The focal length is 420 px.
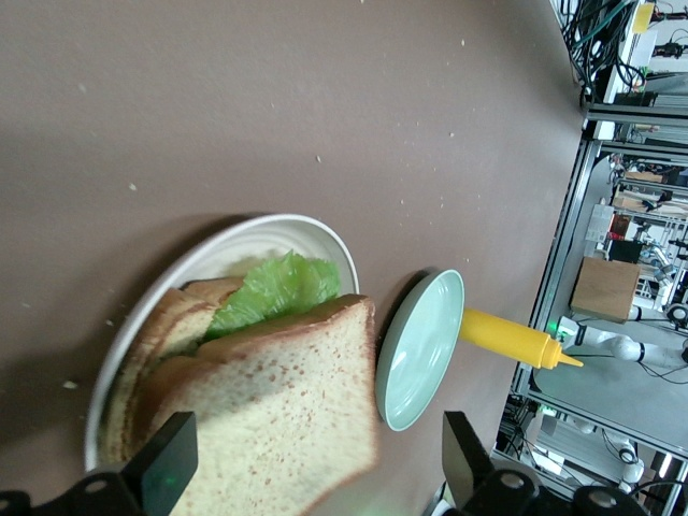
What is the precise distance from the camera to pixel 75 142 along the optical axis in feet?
0.526

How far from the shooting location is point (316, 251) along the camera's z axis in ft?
0.925

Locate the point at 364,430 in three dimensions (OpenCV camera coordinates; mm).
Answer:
(11, 108, 266)

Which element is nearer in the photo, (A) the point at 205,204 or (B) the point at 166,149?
(B) the point at 166,149

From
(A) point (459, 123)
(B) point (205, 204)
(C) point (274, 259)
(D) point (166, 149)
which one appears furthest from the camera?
(A) point (459, 123)

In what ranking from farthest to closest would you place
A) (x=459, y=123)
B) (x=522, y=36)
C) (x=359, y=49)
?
(x=522, y=36) → (x=459, y=123) → (x=359, y=49)

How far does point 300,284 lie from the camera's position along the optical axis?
0.252 meters

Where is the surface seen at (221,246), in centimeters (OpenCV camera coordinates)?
(-6.5, -0.8, 21.6)

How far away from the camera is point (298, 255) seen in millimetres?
256

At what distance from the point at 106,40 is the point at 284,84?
3.88 inches

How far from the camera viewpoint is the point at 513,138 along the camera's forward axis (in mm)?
651

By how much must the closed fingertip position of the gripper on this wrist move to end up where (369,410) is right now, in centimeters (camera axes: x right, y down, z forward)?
(2.4, 3.4, 10.6)

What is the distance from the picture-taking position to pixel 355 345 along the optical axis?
0.250 metres

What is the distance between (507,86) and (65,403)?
596 millimetres

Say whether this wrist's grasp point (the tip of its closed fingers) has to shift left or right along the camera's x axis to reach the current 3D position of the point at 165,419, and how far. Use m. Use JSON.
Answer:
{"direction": "left", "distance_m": 0.064}

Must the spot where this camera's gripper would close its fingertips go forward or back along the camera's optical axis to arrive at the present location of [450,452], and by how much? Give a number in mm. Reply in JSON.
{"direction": "back", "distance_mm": 28}

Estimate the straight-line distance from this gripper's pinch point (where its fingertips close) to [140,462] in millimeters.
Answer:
69

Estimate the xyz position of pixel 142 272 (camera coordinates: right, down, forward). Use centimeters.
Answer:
(-9.8, 0.5, 19.8)

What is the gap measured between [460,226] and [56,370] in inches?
18.75

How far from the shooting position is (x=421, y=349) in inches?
21.35

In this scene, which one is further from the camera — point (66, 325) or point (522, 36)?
point (522, 36)

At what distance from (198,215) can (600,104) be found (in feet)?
4.383

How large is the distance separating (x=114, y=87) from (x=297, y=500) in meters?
0.221

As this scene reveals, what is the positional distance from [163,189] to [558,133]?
3.206ft

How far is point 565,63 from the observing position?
0.828m

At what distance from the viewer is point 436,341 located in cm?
56.7

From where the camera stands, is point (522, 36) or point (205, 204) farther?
point (522, 36)
